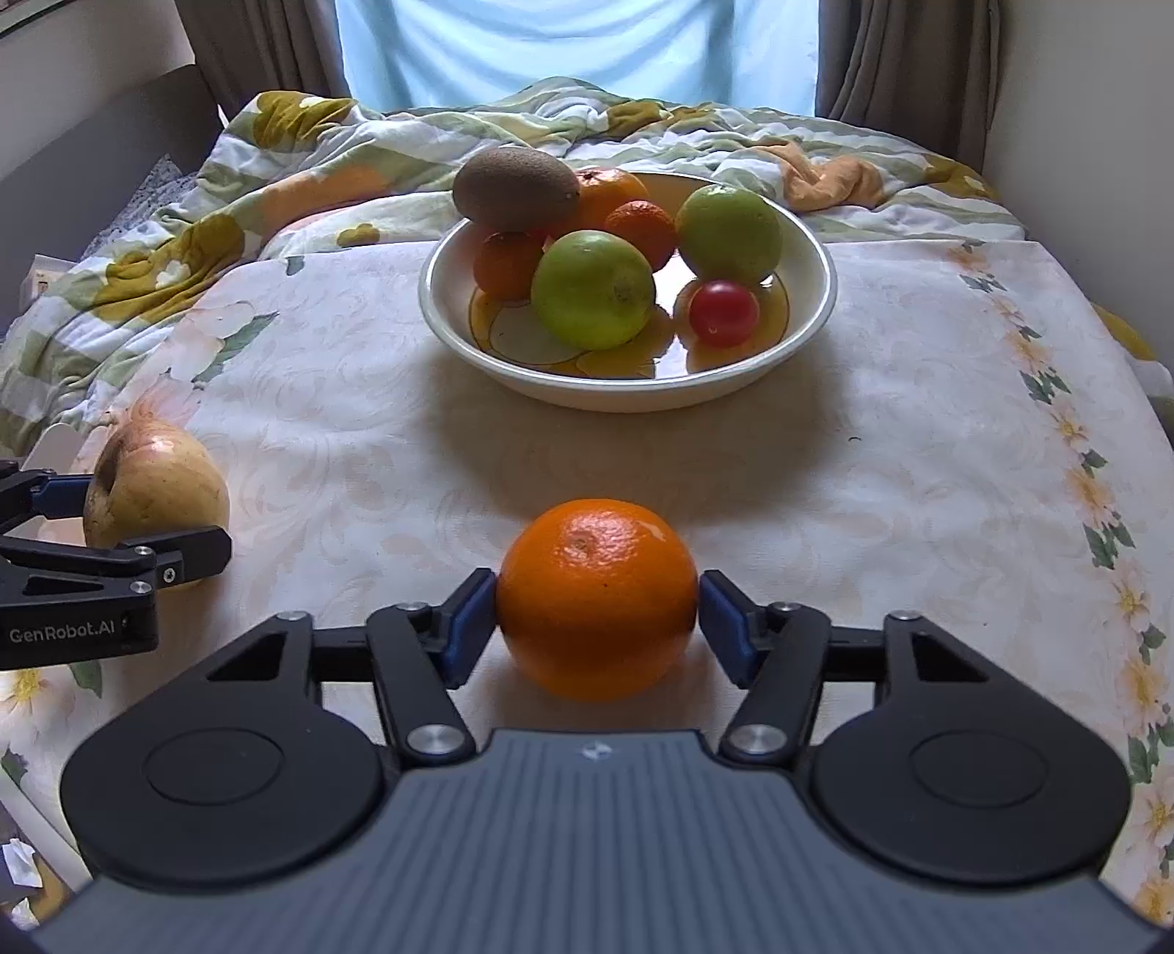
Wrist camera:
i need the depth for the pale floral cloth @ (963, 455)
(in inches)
That's 7.6 inches.
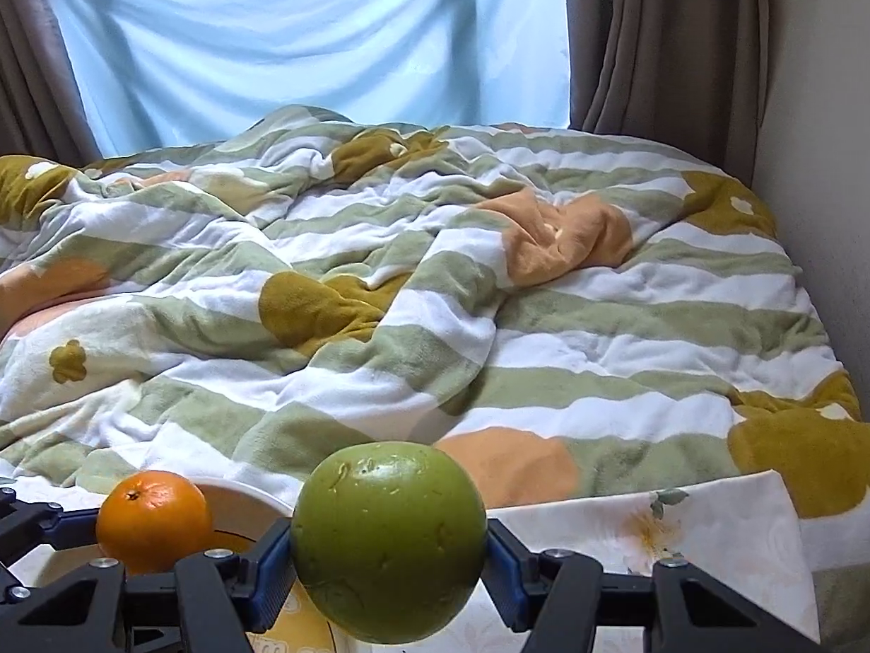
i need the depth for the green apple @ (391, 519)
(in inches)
That's 4.4 inches.
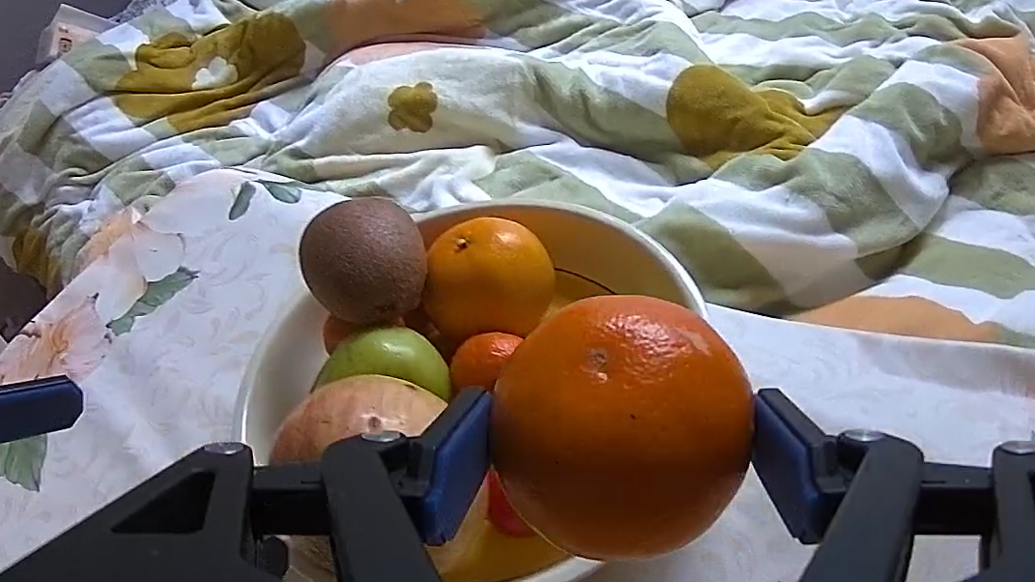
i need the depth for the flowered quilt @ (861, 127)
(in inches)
That's 23.7 inches.
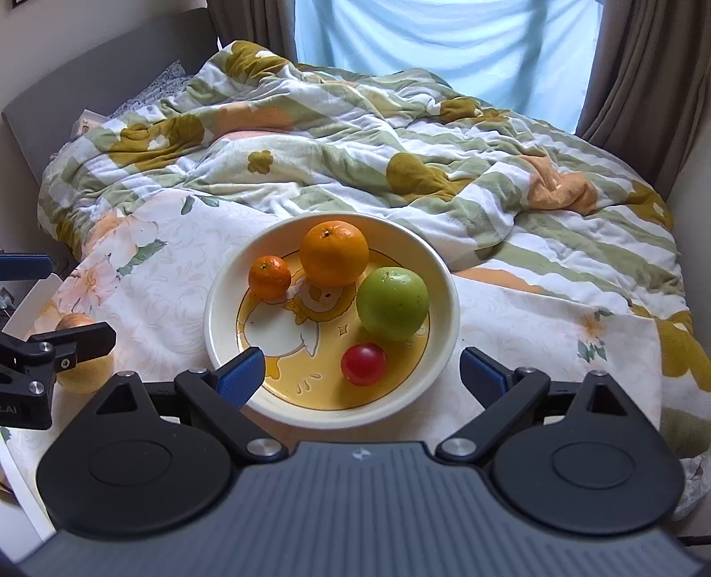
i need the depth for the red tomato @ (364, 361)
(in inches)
That's 8.5 inches.
